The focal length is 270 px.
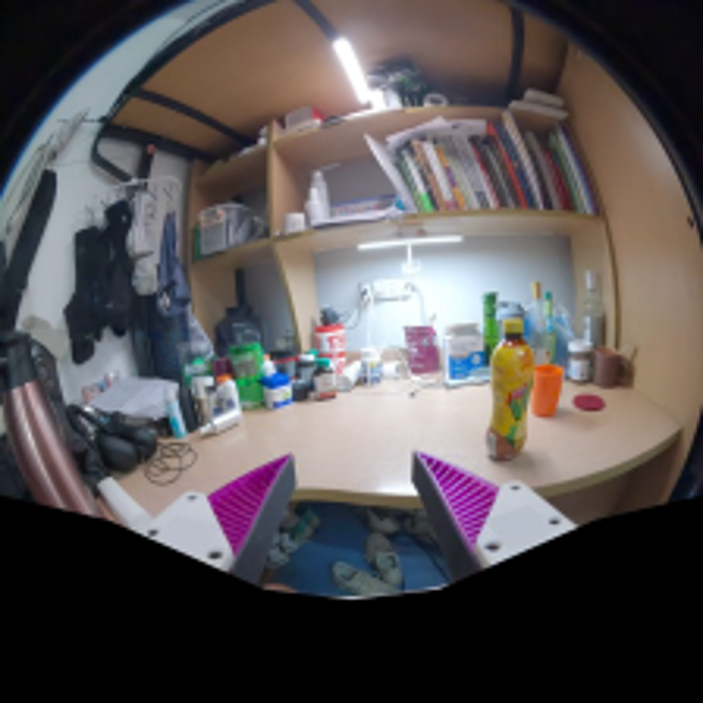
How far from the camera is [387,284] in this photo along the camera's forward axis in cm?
104.0

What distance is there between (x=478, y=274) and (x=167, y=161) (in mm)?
1314

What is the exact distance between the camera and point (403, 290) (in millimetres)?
1028

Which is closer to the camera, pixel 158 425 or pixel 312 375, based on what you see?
pixel 158 425

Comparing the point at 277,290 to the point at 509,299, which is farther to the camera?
the point at 277,290

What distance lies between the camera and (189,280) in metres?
0.829

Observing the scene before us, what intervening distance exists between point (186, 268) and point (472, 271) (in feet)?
3.493

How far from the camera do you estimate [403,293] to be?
103.1 cm

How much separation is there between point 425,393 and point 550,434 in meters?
0.370

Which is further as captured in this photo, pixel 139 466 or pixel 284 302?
pixel 284 302

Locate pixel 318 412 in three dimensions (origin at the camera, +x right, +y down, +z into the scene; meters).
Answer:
(-0.085, 0.154, 0.656)

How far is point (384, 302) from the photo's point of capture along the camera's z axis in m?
1.059

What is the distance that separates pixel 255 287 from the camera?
1.164 m

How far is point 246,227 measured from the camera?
792mm

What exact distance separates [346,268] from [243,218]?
1.512 feet

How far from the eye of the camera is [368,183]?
0.954m

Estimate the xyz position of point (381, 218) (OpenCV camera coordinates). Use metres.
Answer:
(0.071, -0.335, 0.638)
